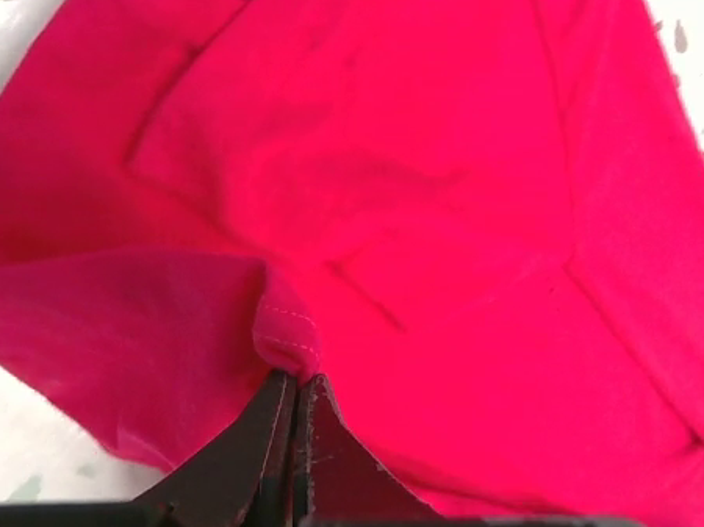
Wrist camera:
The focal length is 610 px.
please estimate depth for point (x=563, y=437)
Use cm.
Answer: 39.0 cm
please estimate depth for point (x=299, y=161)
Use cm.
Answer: 24.0 cm
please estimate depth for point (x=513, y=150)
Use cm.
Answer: 30.1 cm
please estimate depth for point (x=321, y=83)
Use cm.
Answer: 23.8 cm
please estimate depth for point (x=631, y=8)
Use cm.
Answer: 31.0 cm
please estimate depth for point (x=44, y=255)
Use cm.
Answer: 20.4 cm
